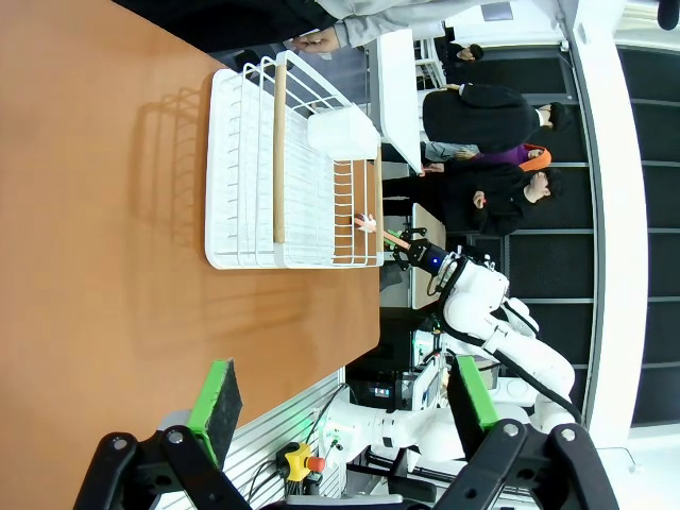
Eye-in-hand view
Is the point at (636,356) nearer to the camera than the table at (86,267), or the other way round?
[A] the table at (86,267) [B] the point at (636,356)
[A]
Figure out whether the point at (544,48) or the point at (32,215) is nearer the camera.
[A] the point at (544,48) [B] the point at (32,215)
[B]
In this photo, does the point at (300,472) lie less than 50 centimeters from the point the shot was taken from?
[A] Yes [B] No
[B]
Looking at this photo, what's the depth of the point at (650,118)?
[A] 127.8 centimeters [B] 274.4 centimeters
[B]
